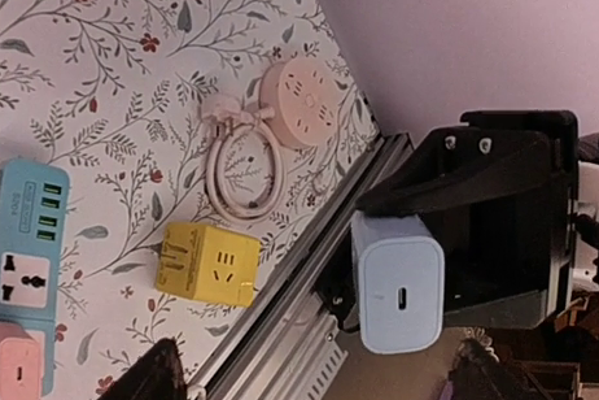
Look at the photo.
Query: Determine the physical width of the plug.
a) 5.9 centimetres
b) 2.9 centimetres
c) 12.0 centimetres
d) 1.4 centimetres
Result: b
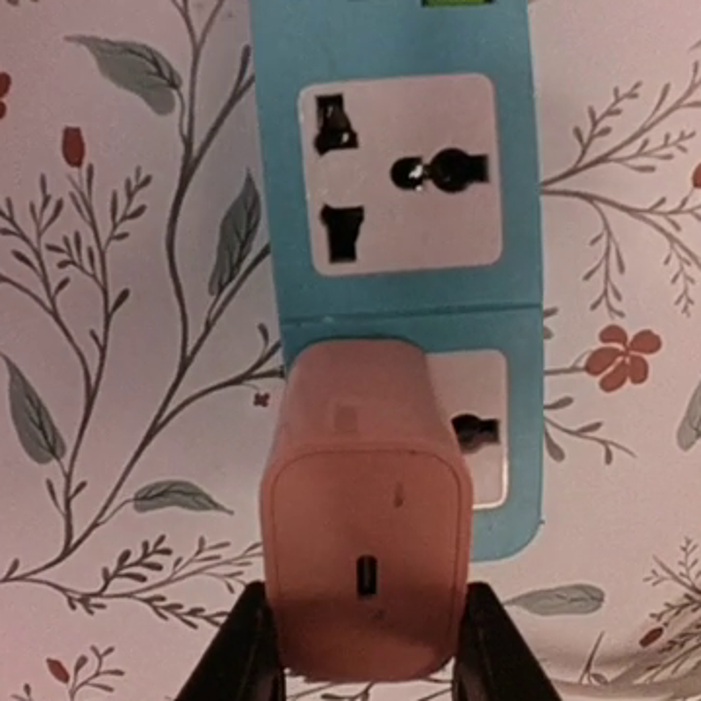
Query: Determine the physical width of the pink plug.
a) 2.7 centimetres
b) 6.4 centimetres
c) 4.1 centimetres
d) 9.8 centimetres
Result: a
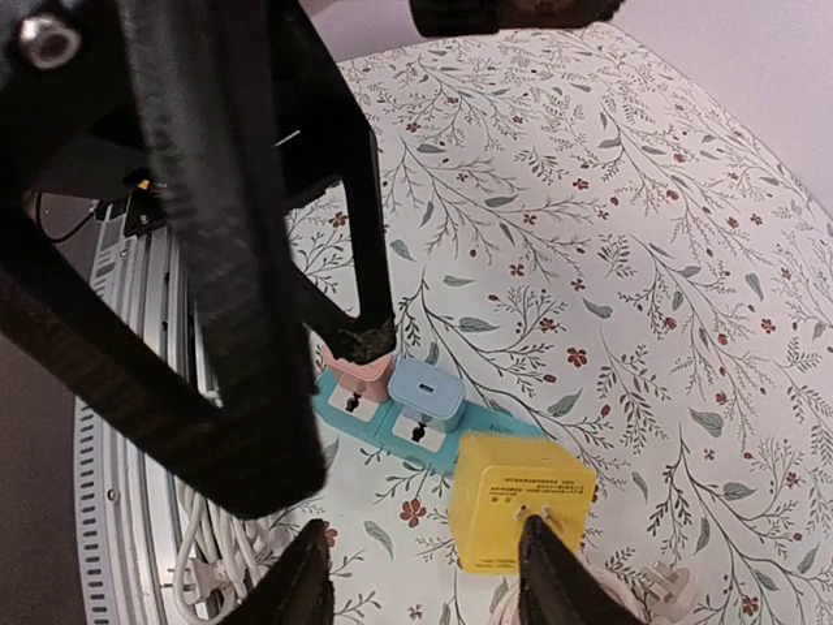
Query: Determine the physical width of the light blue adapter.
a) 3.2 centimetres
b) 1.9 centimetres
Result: a
